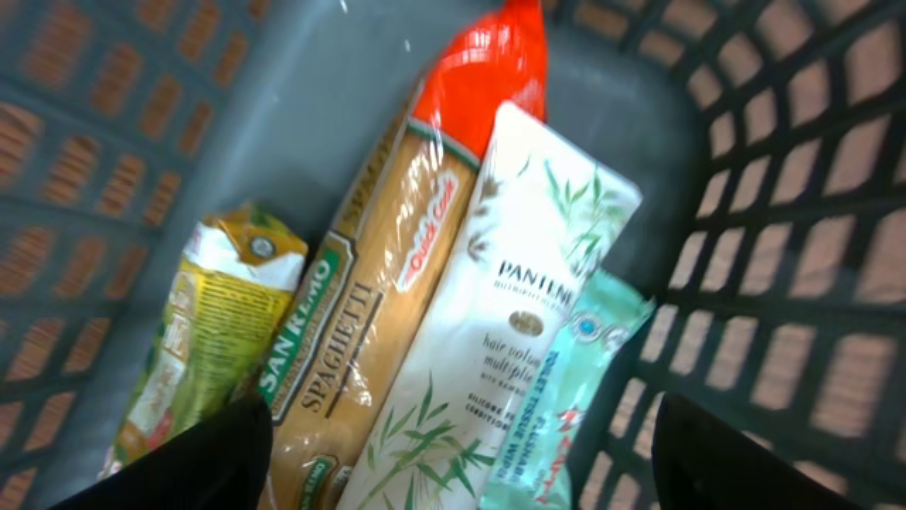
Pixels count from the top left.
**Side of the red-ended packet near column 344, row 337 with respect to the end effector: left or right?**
left

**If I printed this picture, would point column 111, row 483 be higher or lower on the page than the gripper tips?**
lower

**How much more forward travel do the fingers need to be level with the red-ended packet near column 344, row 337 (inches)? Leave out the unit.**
3.0

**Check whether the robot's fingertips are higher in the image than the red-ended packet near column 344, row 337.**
no

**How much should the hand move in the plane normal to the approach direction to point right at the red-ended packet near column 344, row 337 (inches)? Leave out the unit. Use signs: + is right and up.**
[-1.7, -1.4]

